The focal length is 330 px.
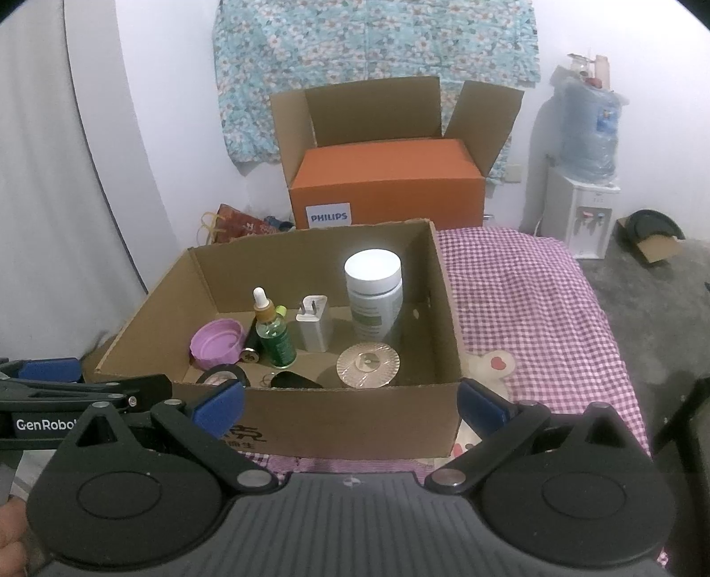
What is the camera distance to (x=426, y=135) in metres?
0.935

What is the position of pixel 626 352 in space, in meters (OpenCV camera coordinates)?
(0.895, 0.199, 0.815)

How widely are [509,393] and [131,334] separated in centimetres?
37.3

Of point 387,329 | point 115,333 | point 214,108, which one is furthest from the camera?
point 214,108

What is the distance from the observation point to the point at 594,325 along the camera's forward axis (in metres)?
0.326

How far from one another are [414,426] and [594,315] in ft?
0.960

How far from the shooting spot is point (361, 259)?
303 mm

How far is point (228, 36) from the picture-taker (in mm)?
1003

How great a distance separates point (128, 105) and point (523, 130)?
4.660 ft

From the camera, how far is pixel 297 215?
70.6 cm

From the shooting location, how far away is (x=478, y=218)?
67.1 centimetres

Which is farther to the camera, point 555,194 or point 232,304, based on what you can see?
point 555,194

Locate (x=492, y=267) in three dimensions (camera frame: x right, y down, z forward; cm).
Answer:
(19.4, -3.1, 44.4)

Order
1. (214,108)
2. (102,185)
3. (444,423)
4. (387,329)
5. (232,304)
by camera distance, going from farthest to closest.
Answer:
1. (214,108)
2. (102,185)
3. (232,304)
4. (387,329)
5. (444,423)

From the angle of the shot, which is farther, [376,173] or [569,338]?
[376,173]

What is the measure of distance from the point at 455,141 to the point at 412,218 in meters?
0.261

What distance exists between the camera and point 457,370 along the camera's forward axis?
0.651ft

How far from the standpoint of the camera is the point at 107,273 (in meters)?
0.978

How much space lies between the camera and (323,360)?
35.0 cm

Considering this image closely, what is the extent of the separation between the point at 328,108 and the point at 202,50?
26.52 inches

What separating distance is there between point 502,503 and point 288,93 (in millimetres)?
815

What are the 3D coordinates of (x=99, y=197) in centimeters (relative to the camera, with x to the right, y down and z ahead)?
(-89.2, -33.0, 88.5)

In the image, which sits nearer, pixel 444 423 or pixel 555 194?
pixel 444 423
